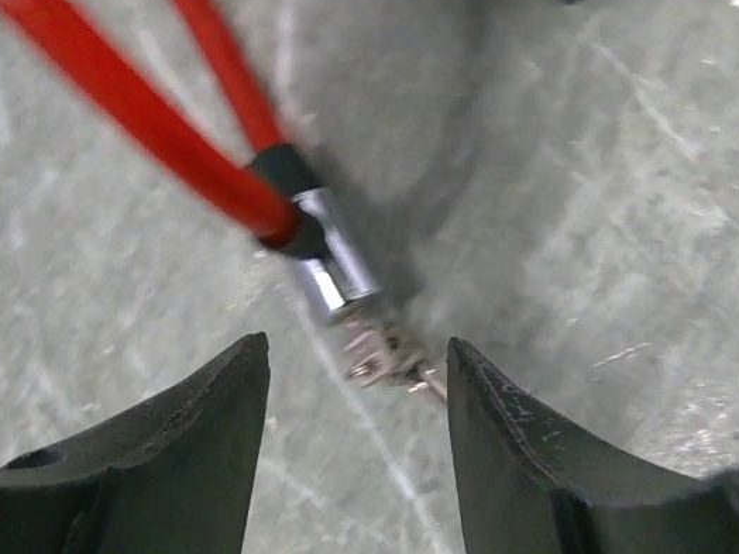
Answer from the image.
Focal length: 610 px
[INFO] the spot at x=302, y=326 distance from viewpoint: 22.1 cm
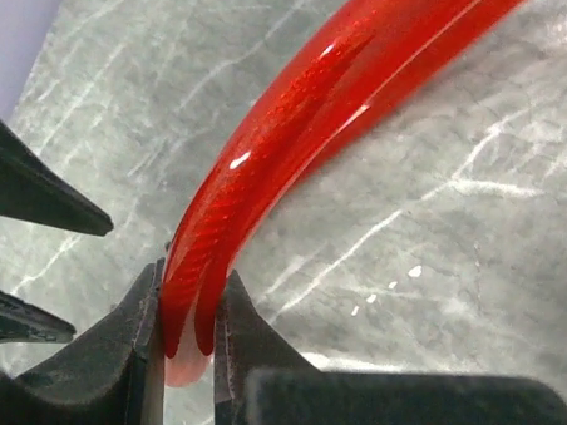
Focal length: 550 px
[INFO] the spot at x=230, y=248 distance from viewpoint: 10.1 cm
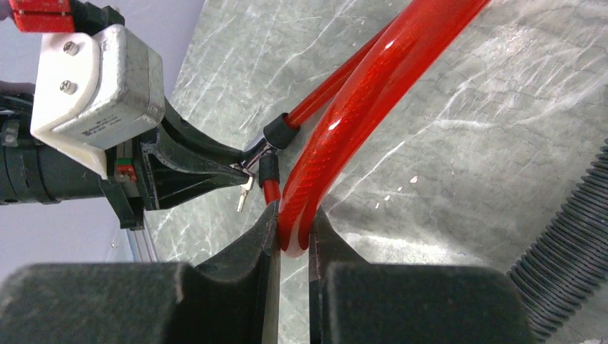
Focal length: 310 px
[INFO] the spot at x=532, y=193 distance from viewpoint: 14.2 cm
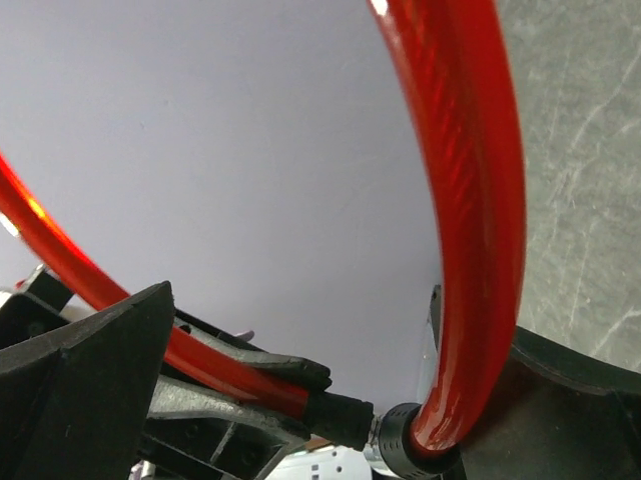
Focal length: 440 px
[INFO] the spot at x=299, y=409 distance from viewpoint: 15.8 cm
